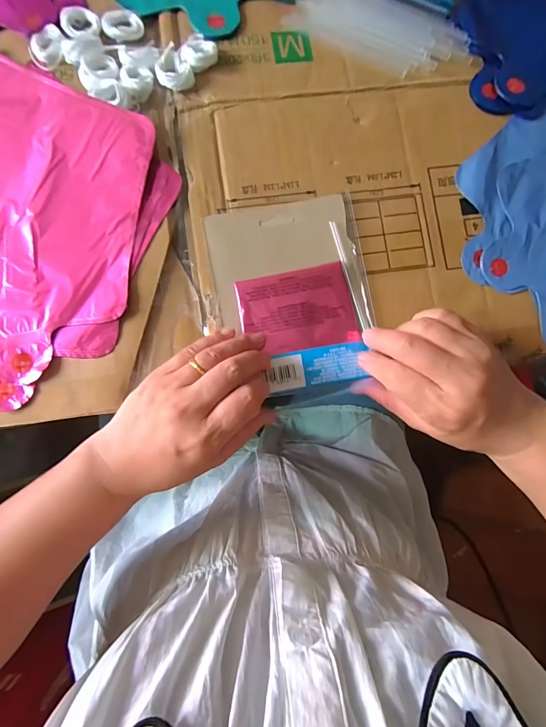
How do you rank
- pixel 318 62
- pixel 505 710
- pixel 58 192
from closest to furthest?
pixel 505 710 → pixel 58 192 → pixel 318 62

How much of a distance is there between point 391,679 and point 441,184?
345 mm

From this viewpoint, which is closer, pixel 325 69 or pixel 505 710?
pixel 505 710

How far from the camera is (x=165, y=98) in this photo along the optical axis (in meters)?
0.297

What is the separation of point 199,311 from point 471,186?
0.253 meters

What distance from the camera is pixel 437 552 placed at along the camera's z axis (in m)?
0.391

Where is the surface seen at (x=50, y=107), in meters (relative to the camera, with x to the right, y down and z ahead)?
(-0.181, -0.209, 0.284)

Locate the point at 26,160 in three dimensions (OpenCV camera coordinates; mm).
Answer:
(-196, -162, 278)

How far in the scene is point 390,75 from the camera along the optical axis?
0.305 meters

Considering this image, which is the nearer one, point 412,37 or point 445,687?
point 445,687

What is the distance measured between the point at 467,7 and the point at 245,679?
54.4cm

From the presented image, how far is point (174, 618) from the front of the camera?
0.210 metres

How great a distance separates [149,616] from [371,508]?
0.708 ft

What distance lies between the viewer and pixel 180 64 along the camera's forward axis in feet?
0.954

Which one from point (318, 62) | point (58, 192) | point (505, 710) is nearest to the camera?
point (505, 710)

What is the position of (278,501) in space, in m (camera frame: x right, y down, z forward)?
(0.005, 0.130, 0.329)

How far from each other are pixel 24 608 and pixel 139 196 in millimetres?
294

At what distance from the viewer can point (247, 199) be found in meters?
0.289

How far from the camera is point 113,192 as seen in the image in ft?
0.917

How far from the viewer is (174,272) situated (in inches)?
11.09

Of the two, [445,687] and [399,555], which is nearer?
[445,687]

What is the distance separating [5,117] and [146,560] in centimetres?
38.1

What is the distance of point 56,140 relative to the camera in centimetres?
28.1
